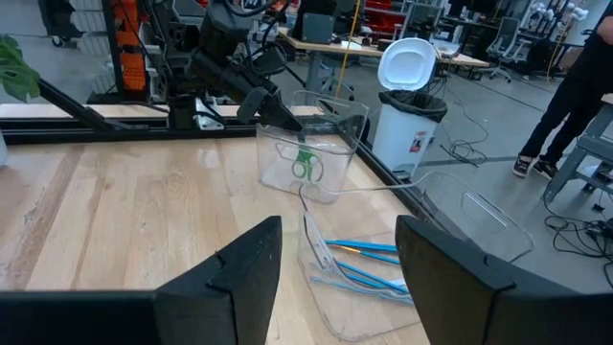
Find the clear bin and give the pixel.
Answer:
(311, 154)

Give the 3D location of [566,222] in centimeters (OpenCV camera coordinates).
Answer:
(180.6, 34.2, 215.0)

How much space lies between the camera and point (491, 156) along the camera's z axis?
9.603 feet

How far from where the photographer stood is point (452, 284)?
2.82 inches

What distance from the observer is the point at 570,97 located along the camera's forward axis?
7.630 ft

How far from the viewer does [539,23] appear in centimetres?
476.9

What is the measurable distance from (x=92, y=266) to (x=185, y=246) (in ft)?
0.346

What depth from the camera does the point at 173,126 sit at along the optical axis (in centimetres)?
64.3

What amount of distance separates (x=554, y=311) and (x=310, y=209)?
1.563ft

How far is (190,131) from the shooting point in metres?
0.654

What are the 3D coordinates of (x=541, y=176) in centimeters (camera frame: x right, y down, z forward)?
(206.1, 2.6, 271.8)

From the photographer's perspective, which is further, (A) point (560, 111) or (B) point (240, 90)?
(A) point (560, 111)

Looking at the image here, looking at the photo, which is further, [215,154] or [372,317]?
[215,154]

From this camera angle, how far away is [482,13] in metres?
4.766

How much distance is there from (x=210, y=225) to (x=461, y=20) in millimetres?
5487

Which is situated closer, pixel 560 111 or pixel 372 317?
pixel 372 317

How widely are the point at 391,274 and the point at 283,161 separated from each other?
24.7 cm

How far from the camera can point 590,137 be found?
2.100 metres
